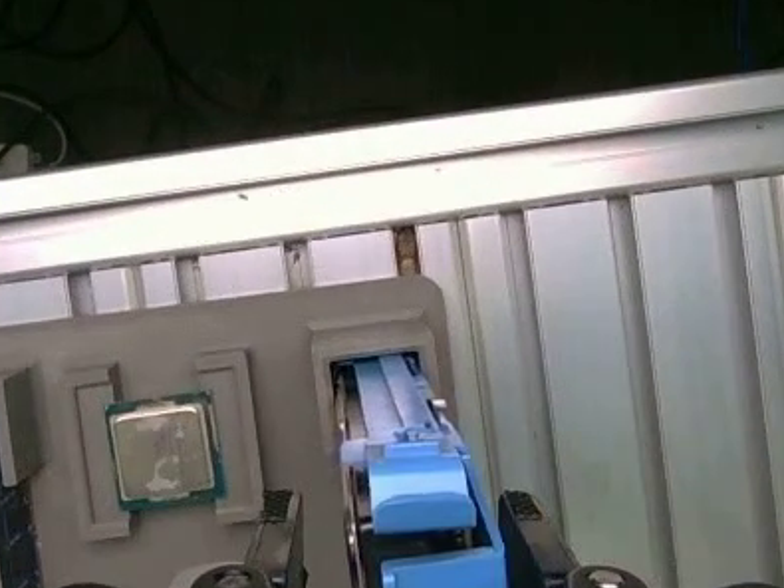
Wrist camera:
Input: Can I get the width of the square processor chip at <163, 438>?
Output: ~34 mm.
